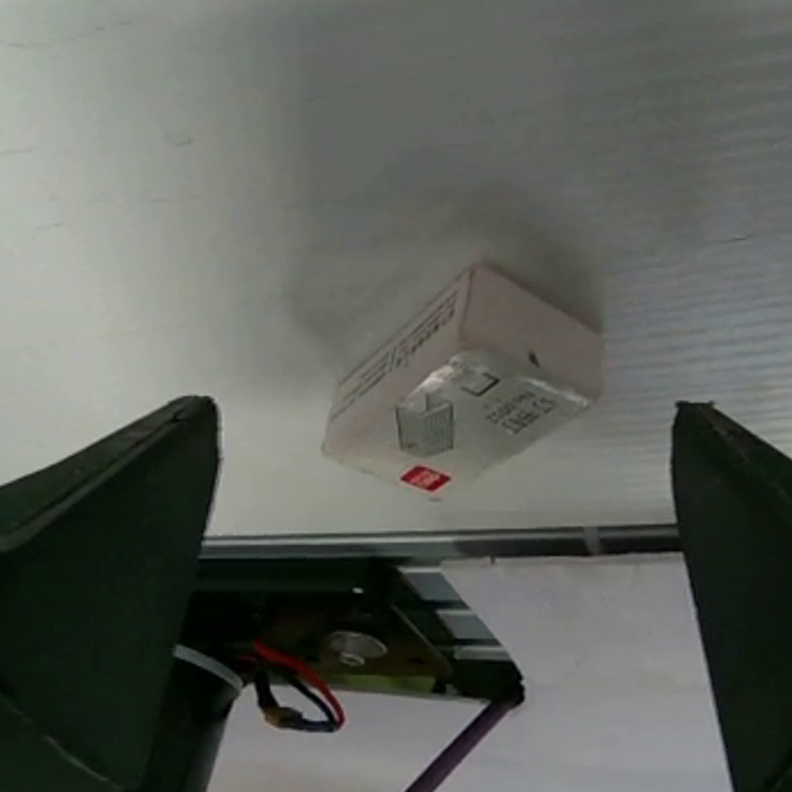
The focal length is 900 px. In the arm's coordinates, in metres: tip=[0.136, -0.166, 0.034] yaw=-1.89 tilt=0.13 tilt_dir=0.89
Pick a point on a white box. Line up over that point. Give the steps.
White box: at (493, 367)
Spot straight below the gripper: (450, 364)
Offset right in the image ≈ 0.008 m
Offset up in the image ≈ -0.001 m
Image right, in the arm's axes = (cos(yaw), sin(yaw)) = (cos(-1.89), sin(-1.89)) = (-0.314, -0.949)
Image up, in the arm's axes = (-sin(yaw), cos(yaw)) = (0.949, -0.314)
Move = offset right · image right + offset up · image up = 0.008 · (-0.314, -0.949) + (-0.001) · (0.949, -0.314) = (-0.003, -0.007) m
Goal = tip + move = (0.136, -0.166) + (-0.003, -0.007) = (0.133, -0.173) m
Length of the move = √((-0.003)² + (-0.007)²) = 0.008 m
Already lined up (within 0.02 m)? 0.008 < 0.02, so yes
